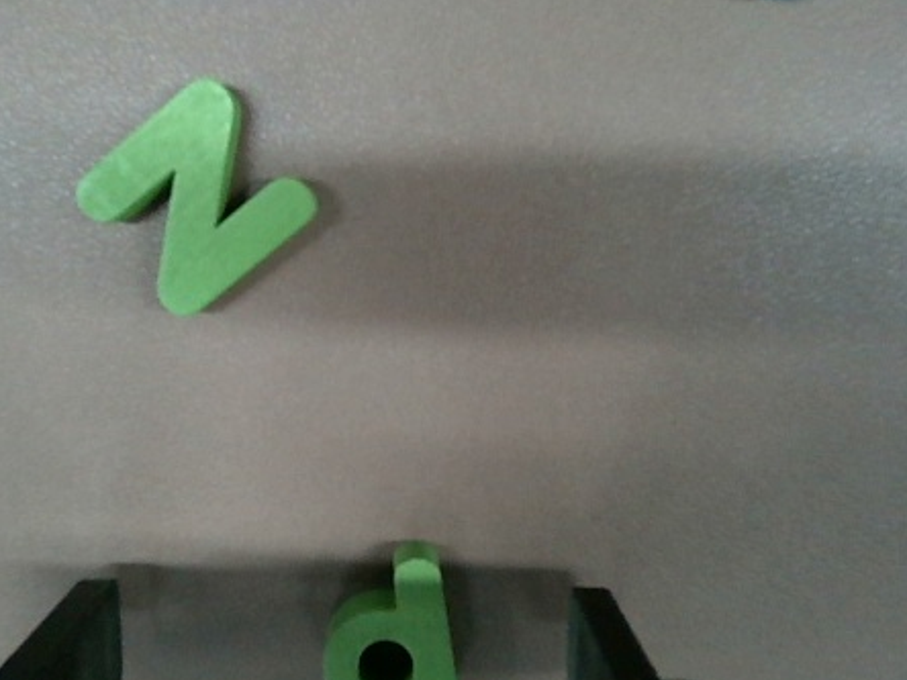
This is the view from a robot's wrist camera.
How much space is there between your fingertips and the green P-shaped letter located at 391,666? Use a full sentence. The distance from the fingertips to the green P-shaped letter located at 391,666 is 16 mm.
